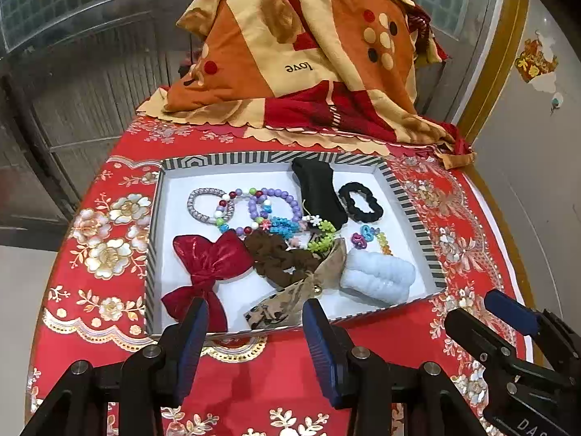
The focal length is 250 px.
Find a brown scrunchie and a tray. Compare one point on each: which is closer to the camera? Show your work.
Brown scrunchie: at (267, 248), depth ≈ 25.3 cm
Tray: at (227, 171), depth ≈ 33.6 cm
Comparison: 25.3 < 33.6
Answer: brown scrunchie
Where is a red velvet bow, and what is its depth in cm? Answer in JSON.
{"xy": [208, 263], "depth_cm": 24.5}
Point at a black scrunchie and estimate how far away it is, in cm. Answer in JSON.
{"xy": [358, 215], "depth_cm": 30.5}
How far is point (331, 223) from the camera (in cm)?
28.1
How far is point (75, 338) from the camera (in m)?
0.211
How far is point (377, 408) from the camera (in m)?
0.053
